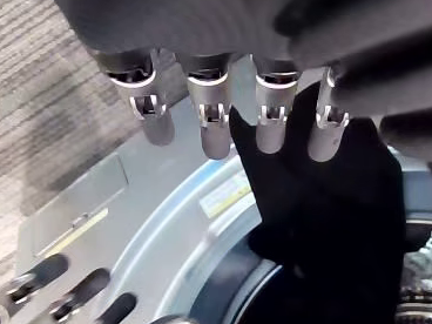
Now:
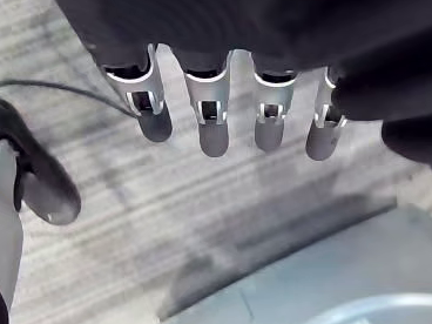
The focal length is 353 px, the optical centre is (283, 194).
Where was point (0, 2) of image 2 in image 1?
out of view
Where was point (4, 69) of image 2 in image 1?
out of view
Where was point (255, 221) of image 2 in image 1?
hidden
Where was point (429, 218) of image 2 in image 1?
hidden
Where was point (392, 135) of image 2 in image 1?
on the gripper
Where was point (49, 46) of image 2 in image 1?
out of view
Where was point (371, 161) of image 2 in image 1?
out of view
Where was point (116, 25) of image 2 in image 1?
on the gripper
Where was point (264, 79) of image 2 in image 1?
on the gripper
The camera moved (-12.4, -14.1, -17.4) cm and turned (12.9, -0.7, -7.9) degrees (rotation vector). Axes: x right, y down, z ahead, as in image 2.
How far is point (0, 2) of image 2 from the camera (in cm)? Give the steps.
Same point in image 1: out of view, so can't triangulate
Depth by eye: about 42.8 cm
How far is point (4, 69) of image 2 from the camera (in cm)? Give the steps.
Same point in image 1: out of view, so can't triangulate
Depth by eye: about 46.1 cm
